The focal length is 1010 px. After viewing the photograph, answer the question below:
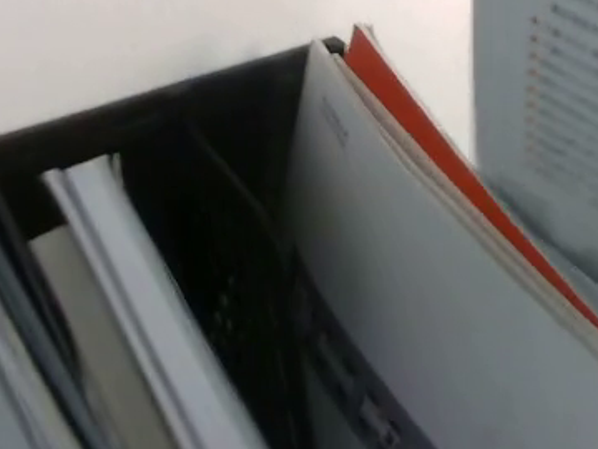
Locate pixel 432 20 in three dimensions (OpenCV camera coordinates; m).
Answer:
(0.073, -0.111, 0.551)

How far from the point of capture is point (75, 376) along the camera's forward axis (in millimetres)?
325

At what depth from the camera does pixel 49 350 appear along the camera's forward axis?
0.33 meters

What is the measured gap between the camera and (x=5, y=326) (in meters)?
0.34

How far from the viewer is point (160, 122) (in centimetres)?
45.9

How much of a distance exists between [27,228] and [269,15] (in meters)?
0.15

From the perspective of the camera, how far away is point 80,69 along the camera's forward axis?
16.77 inches

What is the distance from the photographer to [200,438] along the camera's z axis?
0.31 meters

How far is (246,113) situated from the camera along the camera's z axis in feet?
1.59

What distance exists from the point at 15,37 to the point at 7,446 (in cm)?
15.2

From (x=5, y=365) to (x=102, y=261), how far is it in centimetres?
4.9

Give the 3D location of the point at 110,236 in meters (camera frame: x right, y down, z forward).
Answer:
(-0.066, 0.005, 0.364)

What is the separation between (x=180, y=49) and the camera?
0.45 meters

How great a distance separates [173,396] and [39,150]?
0.15m

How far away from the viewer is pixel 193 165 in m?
0.47

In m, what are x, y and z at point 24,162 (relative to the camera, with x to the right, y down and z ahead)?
(-0.111, -0.025, 0.426)
